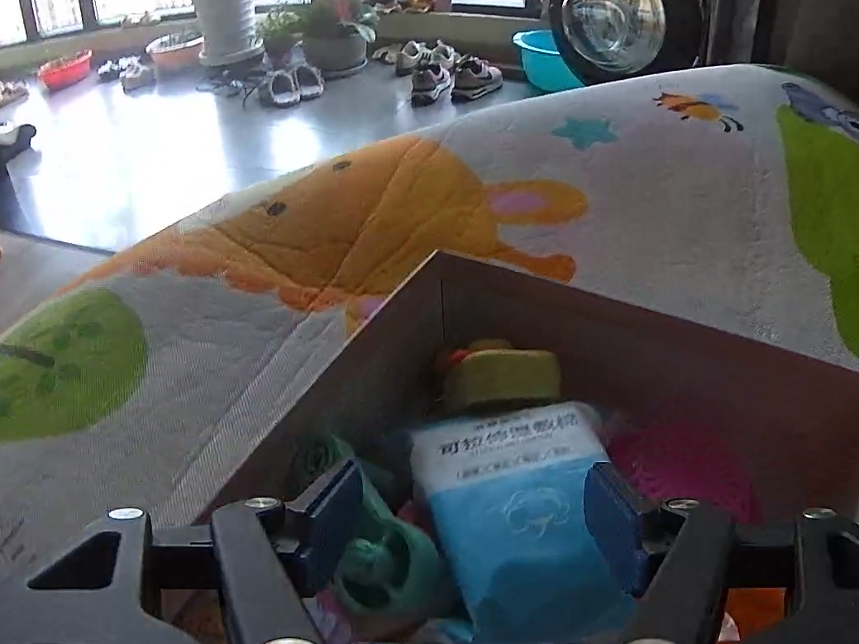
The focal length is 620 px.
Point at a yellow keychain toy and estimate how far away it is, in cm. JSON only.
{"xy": [503, 372], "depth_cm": 22.8}
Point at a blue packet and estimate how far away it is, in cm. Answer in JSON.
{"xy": [512, 498], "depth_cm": 17.7}
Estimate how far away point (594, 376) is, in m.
0.248
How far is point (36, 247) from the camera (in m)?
1.380
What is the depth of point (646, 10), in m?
1.448
